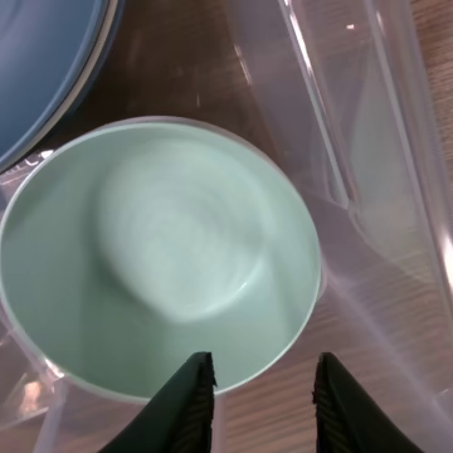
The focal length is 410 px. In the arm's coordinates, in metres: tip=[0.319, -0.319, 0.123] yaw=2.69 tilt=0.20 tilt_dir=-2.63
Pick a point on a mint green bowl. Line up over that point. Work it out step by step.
Mint green bowl: pixel (159, 264)
Spot straight below the gripper: (239, 227)
Error right in the picture: about -0.041 m
Error up in the picture: about -0.020 m
Picture right, in the arm's axes = (cos(yaw), sin(yaw)) = (cos(2.69), sin(2.69)) = (-0.900, 0.436)
Picture up, in the arm's axes = (-sin(yaw), cos(yaw)) = (-0.436, -0.900)
Move = error right * picture right + error up * picture up = -0.041 * (-0.900, 0.436) + (-0.020) * (-0.436, -0.900) = (0.046, 0.000) m
Target = tip + move = (0.319, -0.319) + (0.046, 0.000) = (0.365, -0.319) m
Length of the move = sqrt(0.046^2 + 0.000^2) = 0.046 m
Already lined up (within 0.02 m)? 0.046 >= 0.02, so no
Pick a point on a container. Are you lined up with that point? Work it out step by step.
Container: pixel (296, 71)
Spot straight below the gripper: (239, 227)
Error right in the picture: about 0.029 m
Error up in the picture: about 0.076 m
Picture right, in the arm's axes = (cos(yaw), sin(yaw)) = (cos(2.69), sin(2.69)) = (-0.900, 0.436)
Picture up, in the arm's axes = (-sin(yaw), cos(yaw)) = (-0.436, -0.900)
Move = error right * picture right + error up * picture up = 0.029 * (-0.900, 0.436) + 0.076 * (-0.436, -0.900) = (-0.059, -0.056) m
Target = tip + move = (0.319, -0.319) + (-0.059, -0.056) = (0.260, -0.375) m
Length of the move = sqrt((-0.059)^2 + (-0.056)^2) = 0.081 m
Lined up (within 0.02 m)? 0.081 >= 0.02, so no
